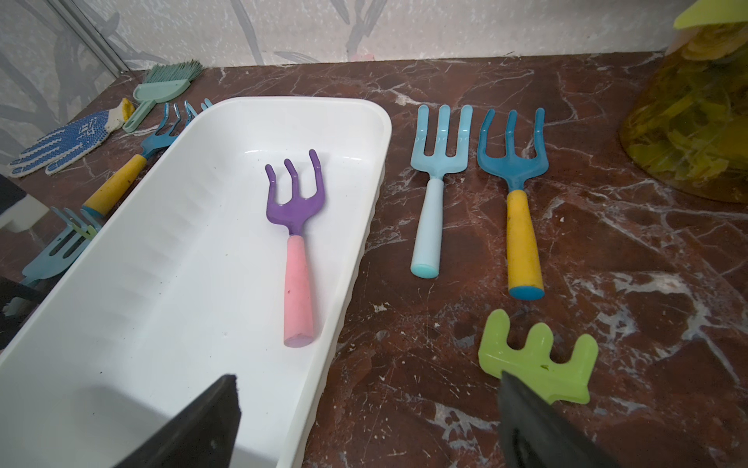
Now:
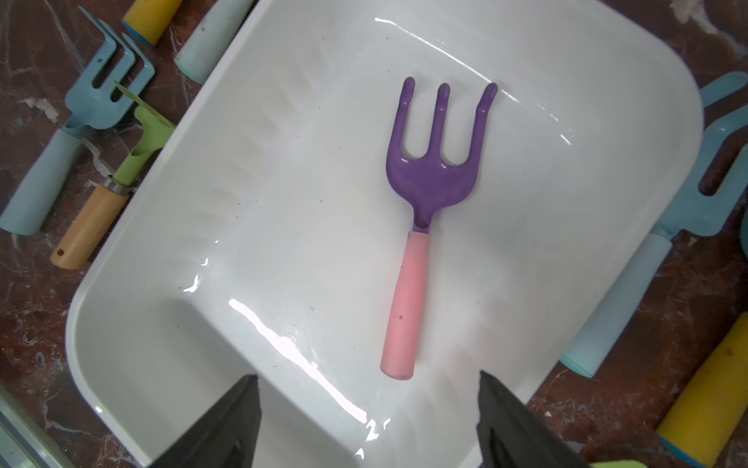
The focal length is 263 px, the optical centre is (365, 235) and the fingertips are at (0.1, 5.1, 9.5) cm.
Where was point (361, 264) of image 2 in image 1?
[261, 281]
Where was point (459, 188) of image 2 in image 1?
[315, 206]
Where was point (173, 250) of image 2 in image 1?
[93, 334]
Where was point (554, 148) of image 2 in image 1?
[364, 169]
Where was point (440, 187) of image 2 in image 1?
[304, 210]
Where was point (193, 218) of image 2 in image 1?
[114, 302]
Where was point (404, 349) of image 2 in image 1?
[297, 314]
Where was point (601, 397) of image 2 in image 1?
[465, 291]
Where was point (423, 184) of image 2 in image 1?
[292, 212]
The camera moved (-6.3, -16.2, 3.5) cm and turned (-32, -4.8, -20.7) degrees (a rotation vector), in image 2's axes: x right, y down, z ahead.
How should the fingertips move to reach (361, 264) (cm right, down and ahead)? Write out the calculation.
Same point in image 1: (261, 281)
Lens distortion: small
Corrected for the turn = (261, 281) rotated by (32, 4.8, 20.7) degrees = (295, 92)
Shift in y = 92 - 264 = -172 px
Pixels from centre = 92 - 235 = -143 px
Depth = (focal length * move down - pixels from centre * move ahead) / shift = (263 * (-16.2) - (-143) * 3.5) / (-172) = (-4260.6 - (-500.5)) / (-172) = -3760.1 / (-172) = 21.9 cm
Right of the camera: about -0.3 cm
Down from the camera: about 2.2 cm
From the fingertips = (right, down, depth) - fingertips = (-0.3, 2.2, 21.9) - (0.1, 5.1, 9.5) = (-0.4, -2.9, 12.4) cm
Would the fingertips close on that exact spot? no
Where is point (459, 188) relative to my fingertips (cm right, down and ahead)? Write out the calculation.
Same point in image 1: (315, 206)
Lens distortion: small
Corrected for the turn = (315, 206) rotated by (32, 4.8, 20.7) degrees = (376, 14)
Shift in y = 14 - 188 = -174 px
Pixels from centre = 14 - 235 = -221 px
Depth = (focal length * move down - pixels from centre * move ahead) / shift = (263 * (-16.2) - (-221) * 3.5) / (-174) = (-4260.6 - (-773.5)) / (-174) = -3487.1 / (-174) = 20.0 cm
Right of the camera: about 7.2 cm
Down from the camera: about -3.4 cm
From the fingertips = (right, down, depth) - fingertips = (7.2, -3.4, 20.0) - (0.1, 5.1, 9.5) = (7.1, -8.5, 10.5) cm
Would the fingertips close on that exact spot? no
